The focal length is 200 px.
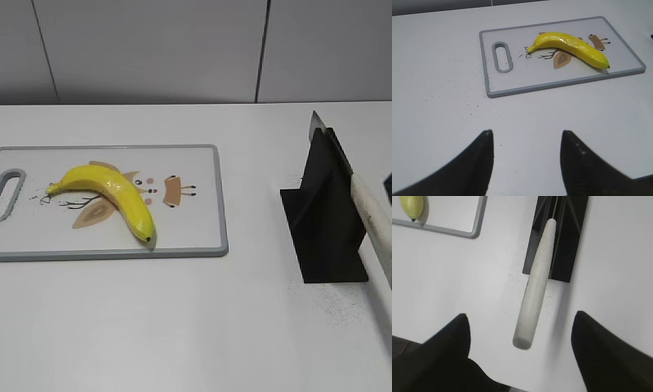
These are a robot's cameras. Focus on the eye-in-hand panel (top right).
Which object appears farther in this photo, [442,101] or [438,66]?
[438,66]

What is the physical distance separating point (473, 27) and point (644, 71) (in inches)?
18.09

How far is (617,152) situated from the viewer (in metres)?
0.341

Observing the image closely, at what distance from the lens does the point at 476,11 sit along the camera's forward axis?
63.8 centimetres

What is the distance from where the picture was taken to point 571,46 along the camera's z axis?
47.0 centimetres

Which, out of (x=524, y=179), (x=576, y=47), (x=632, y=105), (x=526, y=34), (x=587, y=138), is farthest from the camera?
(x=526, y=34)

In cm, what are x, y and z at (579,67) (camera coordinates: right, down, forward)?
(13.0, -5.7, 46.5)

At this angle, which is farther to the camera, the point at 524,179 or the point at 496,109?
the point at 496,109

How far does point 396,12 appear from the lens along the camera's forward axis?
66.3 cm

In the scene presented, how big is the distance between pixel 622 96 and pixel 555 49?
0.634ft

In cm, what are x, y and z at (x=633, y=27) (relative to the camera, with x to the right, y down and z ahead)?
(30.5, -17.7, 55.5)

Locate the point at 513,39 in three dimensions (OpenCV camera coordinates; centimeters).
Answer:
(-2.5, -14.1, 54.0)

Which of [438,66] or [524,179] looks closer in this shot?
[524,179]

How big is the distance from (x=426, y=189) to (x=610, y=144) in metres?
0.346

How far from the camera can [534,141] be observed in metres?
0.358

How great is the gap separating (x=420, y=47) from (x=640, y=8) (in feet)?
2.117

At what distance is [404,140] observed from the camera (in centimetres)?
36.9

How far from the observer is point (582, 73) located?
1.477 ft

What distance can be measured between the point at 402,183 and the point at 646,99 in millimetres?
467

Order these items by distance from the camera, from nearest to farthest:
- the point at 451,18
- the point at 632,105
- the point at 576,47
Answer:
the point at 632,105 → the point at 576,47 → the point at 451,18

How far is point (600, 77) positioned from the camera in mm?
441

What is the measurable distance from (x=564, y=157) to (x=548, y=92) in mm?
320

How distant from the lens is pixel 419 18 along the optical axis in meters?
0.624
